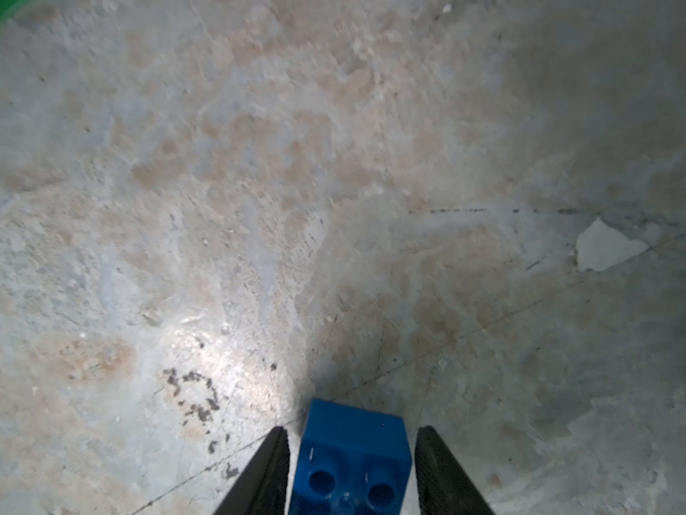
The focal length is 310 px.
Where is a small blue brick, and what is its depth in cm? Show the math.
Location: (353, 457)
Edge pixels: (296, 469), (404, 493)
Span in the image = √((404 − 296)² + (493 − 469)²) = 111 px
True span ≈ 3.0 cm
Distance = focal length × true span / span in the image = 310 × 3.0 / 111 = 8.4 cm
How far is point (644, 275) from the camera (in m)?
0.10
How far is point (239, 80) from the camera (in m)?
0.09
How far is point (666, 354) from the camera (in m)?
0.10
